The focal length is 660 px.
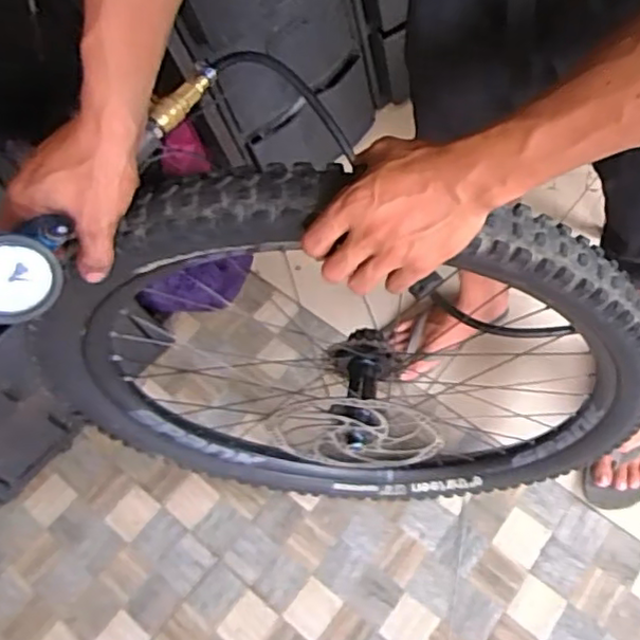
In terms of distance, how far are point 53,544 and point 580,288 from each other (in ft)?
3.256

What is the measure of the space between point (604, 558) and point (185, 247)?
780 mm

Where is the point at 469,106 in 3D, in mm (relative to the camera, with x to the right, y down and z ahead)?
(154, -217, 635)

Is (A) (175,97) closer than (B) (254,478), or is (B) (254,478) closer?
(A) (175,97)

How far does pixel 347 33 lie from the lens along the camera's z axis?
124.1cm

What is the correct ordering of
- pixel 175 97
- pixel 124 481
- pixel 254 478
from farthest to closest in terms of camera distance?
1. pixel 124 481
2. pixel 254 478
3. pixel 175 97

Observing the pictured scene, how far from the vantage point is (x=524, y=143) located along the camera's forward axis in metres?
0.410

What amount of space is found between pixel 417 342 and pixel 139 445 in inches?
18.03

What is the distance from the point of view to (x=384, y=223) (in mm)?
466

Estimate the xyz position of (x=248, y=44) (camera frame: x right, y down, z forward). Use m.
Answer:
(-0.099, -0.433, 1.051)

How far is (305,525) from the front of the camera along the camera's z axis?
110.3cm

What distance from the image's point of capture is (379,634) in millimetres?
1003

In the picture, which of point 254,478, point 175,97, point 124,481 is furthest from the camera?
point 124,481

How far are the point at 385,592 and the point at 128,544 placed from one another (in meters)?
0.426

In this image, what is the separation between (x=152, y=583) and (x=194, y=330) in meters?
0.421

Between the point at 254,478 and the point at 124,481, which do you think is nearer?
the point at 254,478

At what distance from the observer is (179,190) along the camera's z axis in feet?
1.800

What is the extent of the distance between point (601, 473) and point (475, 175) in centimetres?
71.1

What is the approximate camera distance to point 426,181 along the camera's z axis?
45.7 centimetres

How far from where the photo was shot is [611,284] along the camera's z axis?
541 mm

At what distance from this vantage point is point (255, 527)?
3.701 ft

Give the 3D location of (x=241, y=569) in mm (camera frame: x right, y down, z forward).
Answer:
(-100, 378, 1095)
